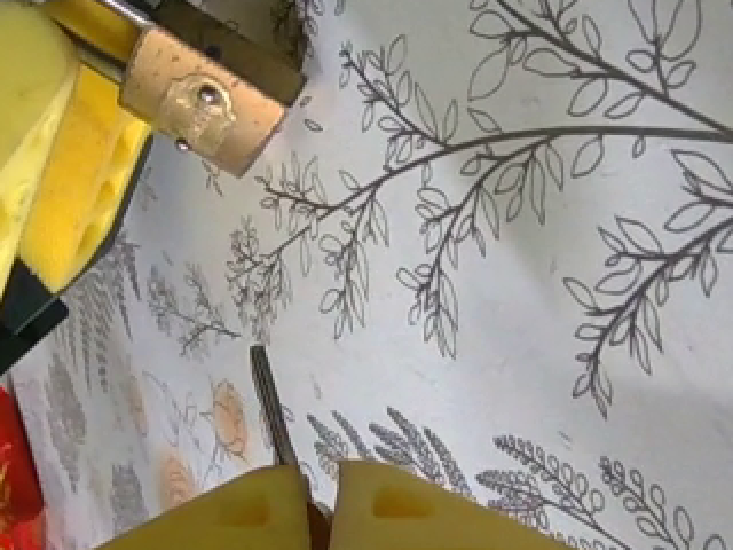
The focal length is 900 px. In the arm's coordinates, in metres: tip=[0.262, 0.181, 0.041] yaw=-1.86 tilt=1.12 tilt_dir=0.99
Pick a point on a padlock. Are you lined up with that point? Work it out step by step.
Padlock: pixel (214, 99)
Spot straight below the gripper: (544, 442)
Error right in the image ≈ -0.056 m
Error up in the image ≈ 0.038 m
Image right, in the arm's axes = (cos(yaw), sin(yaw)) = (cos(-1.86), sin(-1.86)) = (-0.285, -0.958)
Image up, in the arm's axes = (-sin(yaw), cos(yaw)) = (0.958, -0.285)
Move = error right × image right + error up × image up = -0.056 × (-0.285, -0.958) + 0.038 × (0.958, -0.285) = (0.052, 0.043) m
New position = tip + move = (0.262, 0.181) + (0.052, 0.043) = (0.314, 0.224) m
Distance to move = √(0.052² + 0.043²) = 0.067 m
Lined up (within 0.02 m)? 0.067 ≥ 0.02, so no
